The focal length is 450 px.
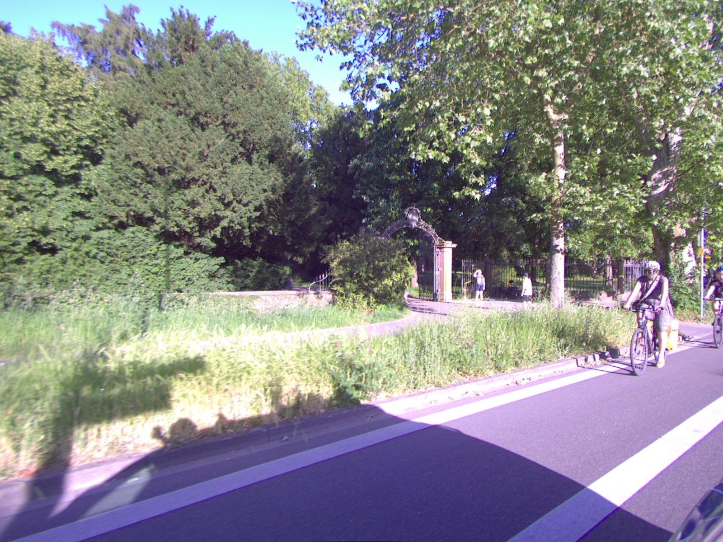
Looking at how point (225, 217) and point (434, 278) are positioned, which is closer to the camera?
point (225, 217)

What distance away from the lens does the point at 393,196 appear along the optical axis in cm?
3209

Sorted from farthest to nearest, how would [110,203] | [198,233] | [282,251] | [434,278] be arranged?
[282,251]
[434,278]
[198,233]
[110,203]

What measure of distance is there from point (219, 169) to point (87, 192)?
6686 mm

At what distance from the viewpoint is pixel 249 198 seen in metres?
20.9

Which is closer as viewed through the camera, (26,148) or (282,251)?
(26,148)

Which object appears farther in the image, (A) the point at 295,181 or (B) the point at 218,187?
(A) the point at 295,181

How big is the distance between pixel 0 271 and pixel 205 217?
843 centimetres

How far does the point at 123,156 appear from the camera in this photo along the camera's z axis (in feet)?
72.7

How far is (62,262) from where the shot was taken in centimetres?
2070

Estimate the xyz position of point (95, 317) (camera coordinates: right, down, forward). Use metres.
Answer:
(-5.46, 0.93, 9.24)

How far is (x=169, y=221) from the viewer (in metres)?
20.8

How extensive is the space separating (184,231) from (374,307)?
1272 centimetres

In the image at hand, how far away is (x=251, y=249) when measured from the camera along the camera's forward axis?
28.9m

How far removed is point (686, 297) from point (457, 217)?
1611 centimetres

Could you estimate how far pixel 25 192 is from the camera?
20749mm

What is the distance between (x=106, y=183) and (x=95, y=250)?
121 inches

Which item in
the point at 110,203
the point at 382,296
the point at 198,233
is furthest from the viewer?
the point at 198,233

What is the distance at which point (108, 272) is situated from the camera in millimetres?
20908

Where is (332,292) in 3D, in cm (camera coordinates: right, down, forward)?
(-132, 95, 2046)

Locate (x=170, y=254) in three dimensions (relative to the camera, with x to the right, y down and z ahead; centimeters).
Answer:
(-940, -79, 2208)

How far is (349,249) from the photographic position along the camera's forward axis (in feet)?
67.3

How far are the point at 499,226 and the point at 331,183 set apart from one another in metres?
15.0
